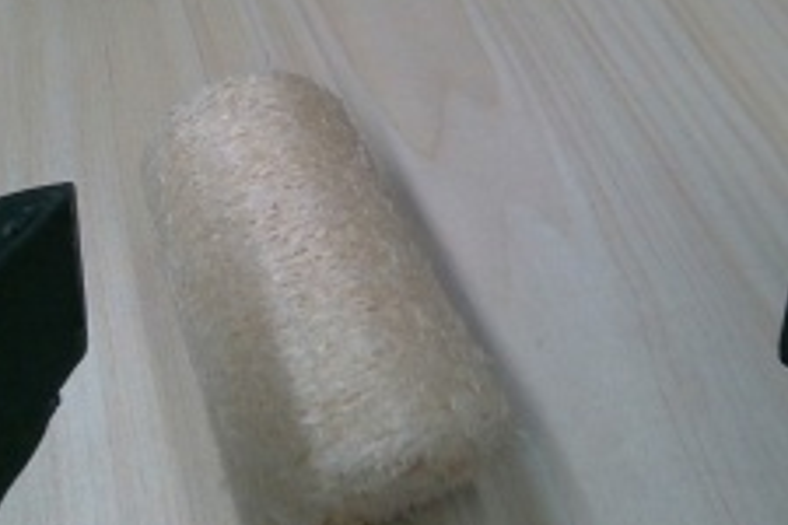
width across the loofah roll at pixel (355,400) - 44 mm
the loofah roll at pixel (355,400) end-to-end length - 83 mm
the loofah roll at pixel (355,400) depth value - 112 mm
